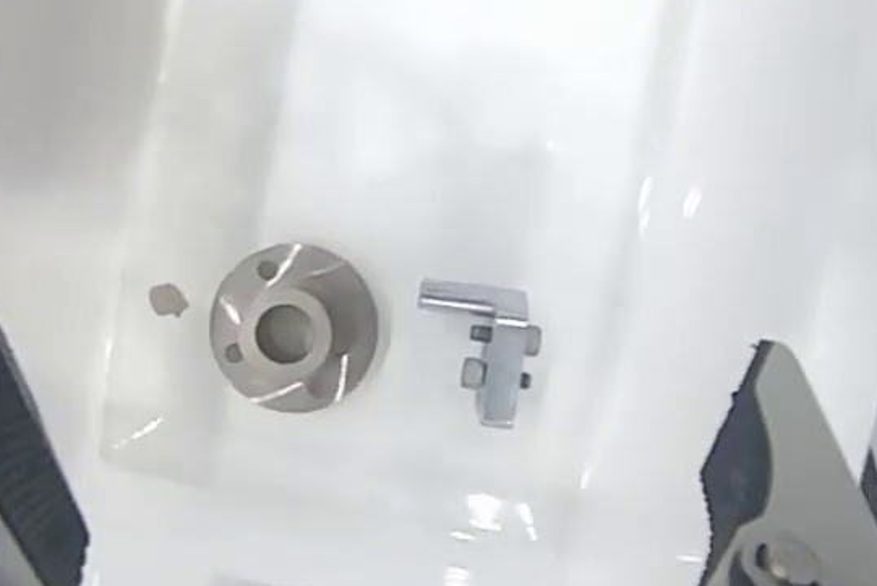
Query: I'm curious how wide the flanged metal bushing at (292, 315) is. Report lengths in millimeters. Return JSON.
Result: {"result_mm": 54}
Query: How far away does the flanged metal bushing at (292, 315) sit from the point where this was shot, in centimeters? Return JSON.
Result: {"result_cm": 24.7}
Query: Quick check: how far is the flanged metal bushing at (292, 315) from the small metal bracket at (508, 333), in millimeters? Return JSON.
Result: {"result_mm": 69}
